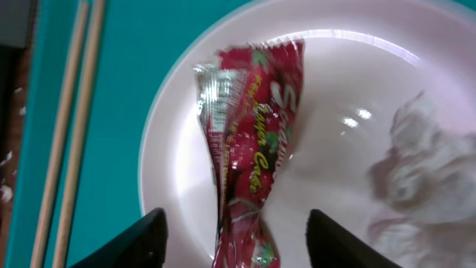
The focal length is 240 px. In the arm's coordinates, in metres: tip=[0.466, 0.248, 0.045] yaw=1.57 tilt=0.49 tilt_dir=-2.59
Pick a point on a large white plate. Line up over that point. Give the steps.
Large white plate: at (390, 48)
Spot straight below the gripper: (243, 211)
Offset right in the image ~ 0.063 m
Offset up in the image ~ 0.073 m
Image right, in the arm's axes = (cos(yaw), sin(yaw)) = (cos(1.57), sin(1.57)) = (0.001, 1.000)
Image up, in the arm's axes = (-sin(yaw), cos(yaw)) = (-1.000, 0.001)
Move = offset right * image right + offset up * image up = 0.063 * (0.001, 1.000) + 0.073 * (-1.000, 0.001) = (-0.073, 0.063) m
New position = tip + move = (0.466, 0.248) + (-0.073, 0.063) = (0.393, 0.311) m
Length of the move = sqrt((-0.073)**2 + 0.063**2) = 0.096 m
Lined up already (within 0.02 m)? 0.096 >= 0.02, so no
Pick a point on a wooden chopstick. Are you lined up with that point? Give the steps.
Wooden chopstick: at (63, 112)
Spot straight below the gripper: (243, 211)
Offset right in the image ~ -0.149 m
Offset up in the image ~ 0.049 m
Image right, in the arm's axes = (cos(yaw), sin(yaw)) = (cos(1.57), sin(1.57)) = (0.001, 1.000)
Image up, in the arm's axes = (-sin(yaw), cos(yaw)) = (-1.000, 0.001)
Move = offset right * image right + offset up * image up = -0.149 * (0.001, 1.000) + 0.049 * (-1.000, 0.001) = (-0.049, -0.149) m
New position = tip + move = (0.466, 0.248) + (-0.049, -0.149) = (0.417, 0.099) m
Length of the move = sqrt((-0.049)**2 + (-0.149)**2) = 0.157 m
Lined up (within 0.02 m)? 0.157 >= 0.02, so no
